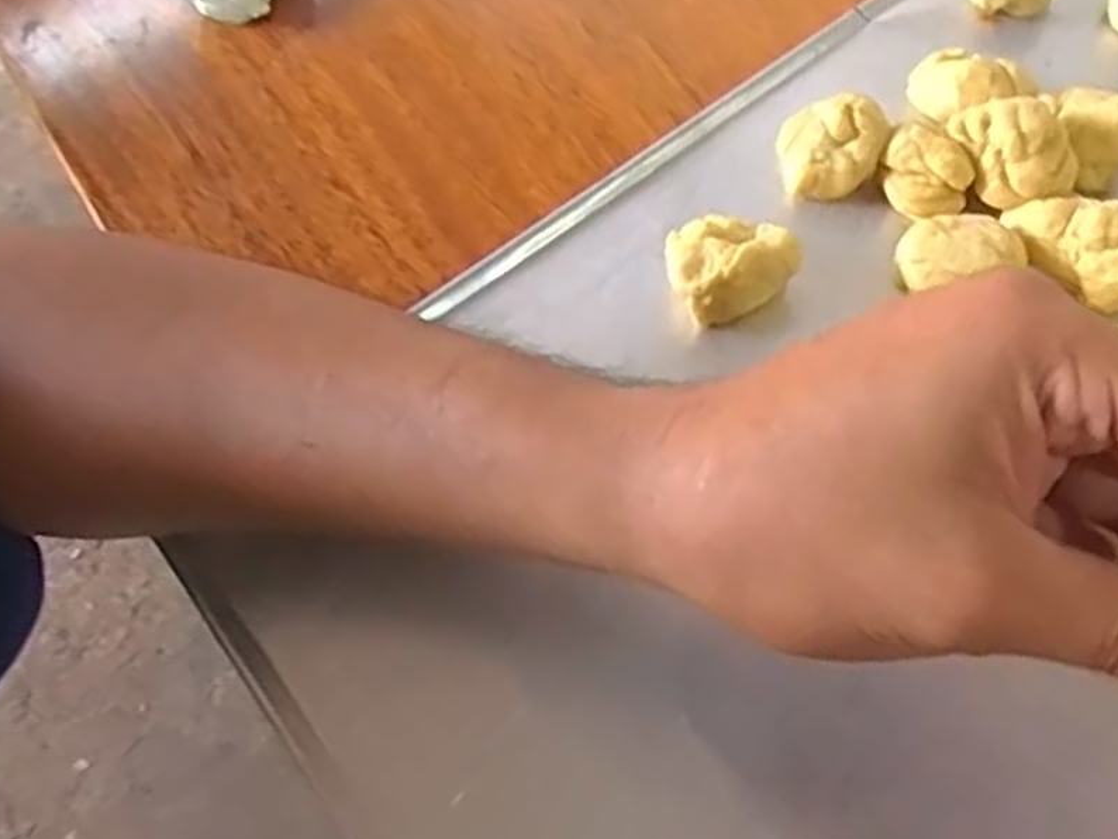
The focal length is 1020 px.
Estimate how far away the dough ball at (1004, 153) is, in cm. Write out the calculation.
Edge pixels: (995, 98), (1033, 200)
Actual span ≈ 3.8 cm
Apparent span = √((1033 - 995)² + (200 - 98)²) = 109 px
Depth = focal length × actual span / apparent span = 1020 × 3.8 / 109 = 35.6 cm
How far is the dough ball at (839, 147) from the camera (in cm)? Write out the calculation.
Edge pixels: (774, 142), (888, 142)
Actual span ≈ 4.1 cm
Apparent span = 888 - 774 = 114 px
Depth = focal length × actual span / apparent span = 1020 × 4.1 / 114 = 36.7 cm
